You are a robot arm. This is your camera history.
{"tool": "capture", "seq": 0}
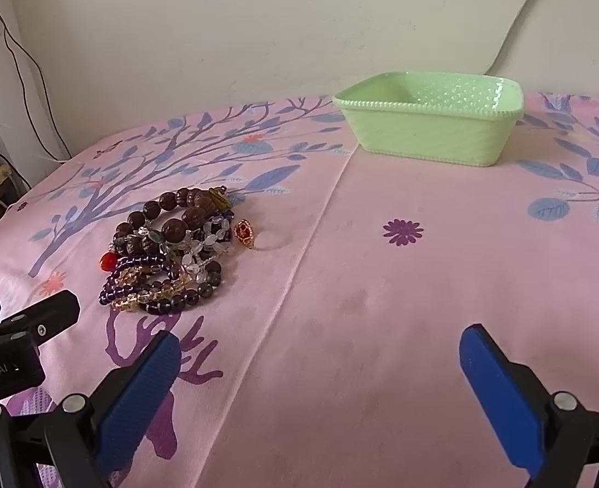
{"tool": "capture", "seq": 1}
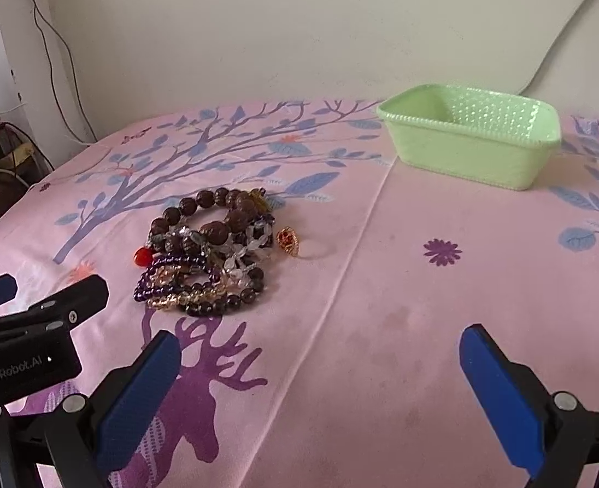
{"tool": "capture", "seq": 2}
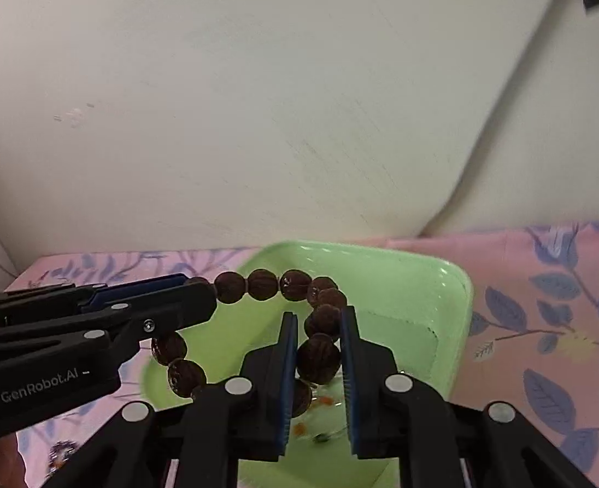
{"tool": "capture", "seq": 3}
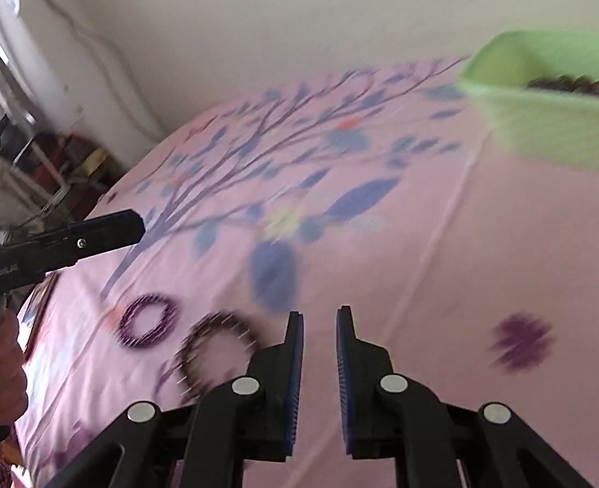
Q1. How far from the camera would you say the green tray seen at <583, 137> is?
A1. about 0.131m

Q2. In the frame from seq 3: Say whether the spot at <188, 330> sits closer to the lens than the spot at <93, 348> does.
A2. yes

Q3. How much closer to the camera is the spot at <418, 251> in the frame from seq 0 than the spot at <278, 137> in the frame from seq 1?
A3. 0.222m

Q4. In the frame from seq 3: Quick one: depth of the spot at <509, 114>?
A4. about 0.156m

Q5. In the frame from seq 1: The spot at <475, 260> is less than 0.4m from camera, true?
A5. yes

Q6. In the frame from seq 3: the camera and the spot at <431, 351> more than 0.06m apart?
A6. yes

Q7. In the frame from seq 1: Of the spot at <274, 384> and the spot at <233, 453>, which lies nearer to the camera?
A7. the spot at <233, 453>

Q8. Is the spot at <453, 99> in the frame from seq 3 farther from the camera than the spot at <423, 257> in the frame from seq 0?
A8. yes

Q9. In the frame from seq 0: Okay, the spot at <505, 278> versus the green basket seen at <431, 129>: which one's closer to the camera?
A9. the spot at <505, 278>

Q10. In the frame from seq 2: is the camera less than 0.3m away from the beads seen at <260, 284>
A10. yes

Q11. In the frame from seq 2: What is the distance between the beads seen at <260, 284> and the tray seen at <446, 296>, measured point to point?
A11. about 0.122m

